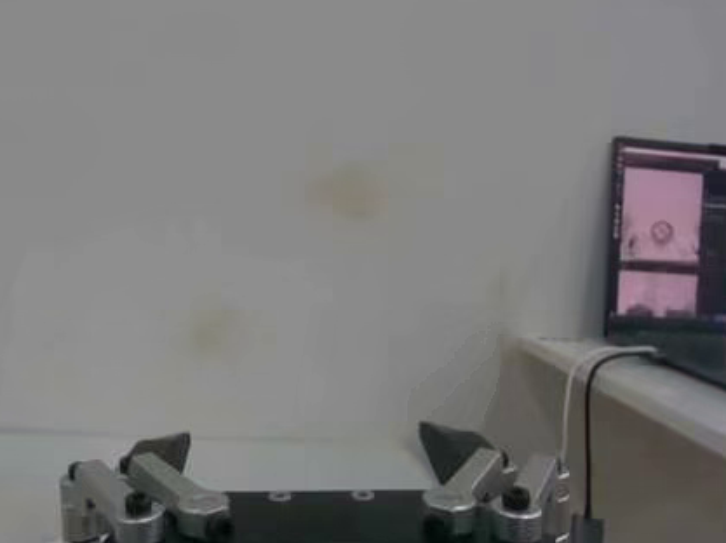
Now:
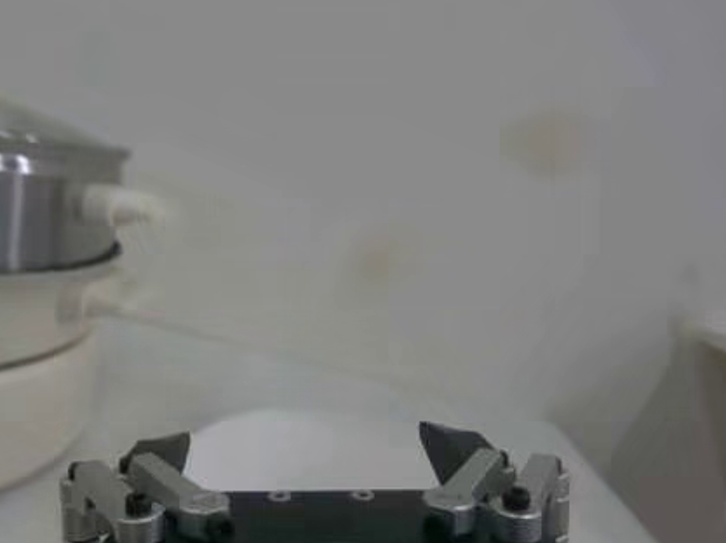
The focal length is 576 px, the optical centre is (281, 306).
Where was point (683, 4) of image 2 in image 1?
[442, 55]
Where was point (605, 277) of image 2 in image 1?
[427, 306]
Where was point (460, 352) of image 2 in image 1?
[310, 399]
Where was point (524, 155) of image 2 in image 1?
[332, 206]
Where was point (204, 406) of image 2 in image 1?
[44, 520]
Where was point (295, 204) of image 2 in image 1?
[122, 286]
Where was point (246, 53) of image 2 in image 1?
[45, 145]
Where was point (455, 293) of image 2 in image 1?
[294, 344]
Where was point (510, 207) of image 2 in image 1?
[329, 256]
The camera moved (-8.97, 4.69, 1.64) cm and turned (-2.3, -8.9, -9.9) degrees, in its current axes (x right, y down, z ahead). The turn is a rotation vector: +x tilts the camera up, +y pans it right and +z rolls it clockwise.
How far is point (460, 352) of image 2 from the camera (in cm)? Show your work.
Match in image 1: (310, 399)
Lens distortion: small
Without the rotation = (310, 399) rotated by (2.3, 8.9, 9.9) degrees = (385, 388)
Shift in x = 385 − 460 = -75 px
Pixels from centre = 385 − 281 = 104 px
Depth = (focal length × move right − pixels from centre × move ahead) ÷ shift = (576 × (-8.97) − 104 × 1.64) ÷ (-75) = (-5166.72 − 170.56) ÷ (-75) = -5337.28 ÷ (-75) = 71.2 cm
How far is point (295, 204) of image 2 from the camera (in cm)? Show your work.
Match in image 1: (122, 286)
Lens distortion: small
Without the rotation = (122, 286) rotated by (2.3, 8.9, 9.9) degrees = (222, 245)
Shift in x = 222 − 295 = -73 px
Pixels from centre = 222 − 281 = -59 px
Depth = (focal length × move right − pixels from centre × move ahead) ÷ shift = (576 × (-8.97) − (-59) × 1.64) ÷ (-73) = (-5166.72 − (-96.76)) ÷ (-73) = -5069.96 ÷ (-73) = 69.5 cm
